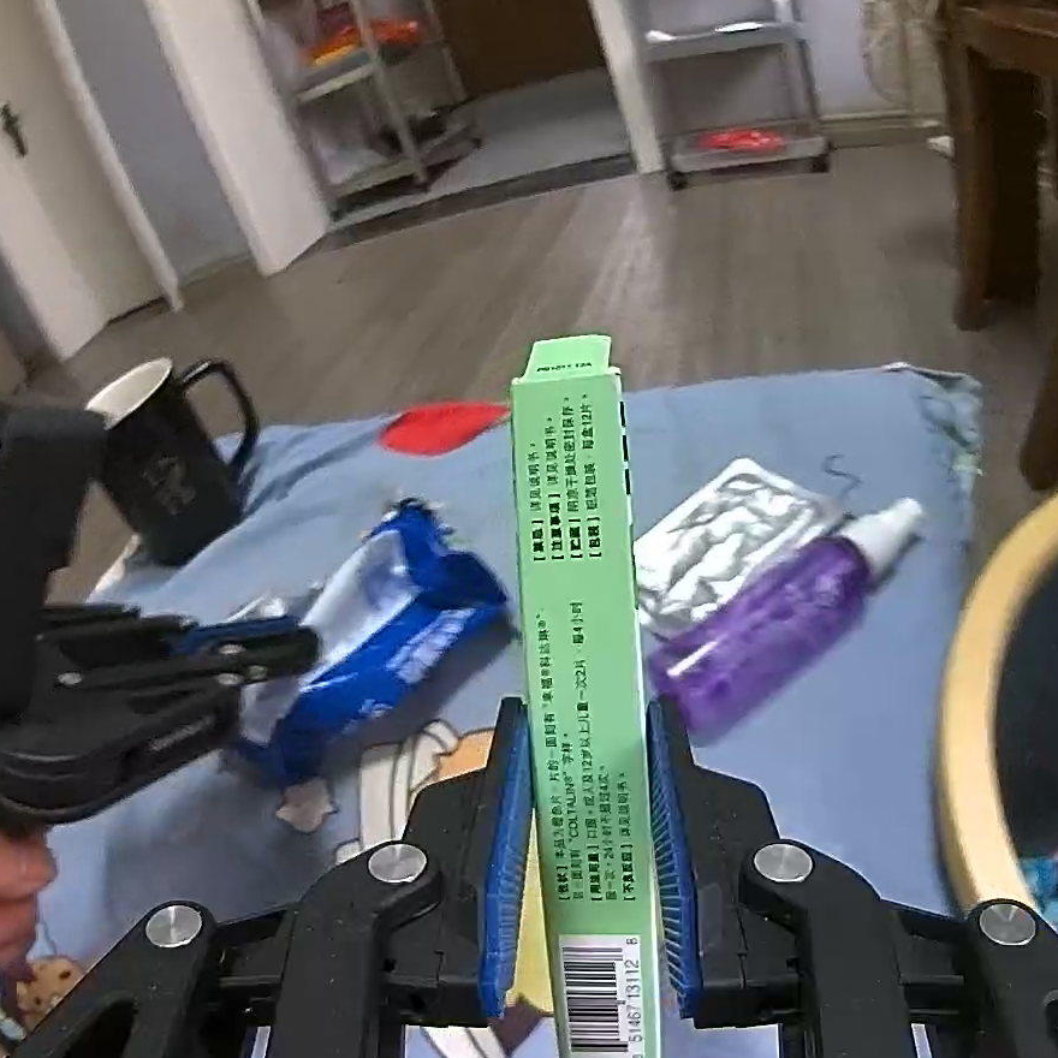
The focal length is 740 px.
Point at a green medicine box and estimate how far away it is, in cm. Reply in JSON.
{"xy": [569, 422], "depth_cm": 11.2}
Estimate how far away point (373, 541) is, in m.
0.305
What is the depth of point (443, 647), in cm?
29.3
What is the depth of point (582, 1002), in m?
0.109
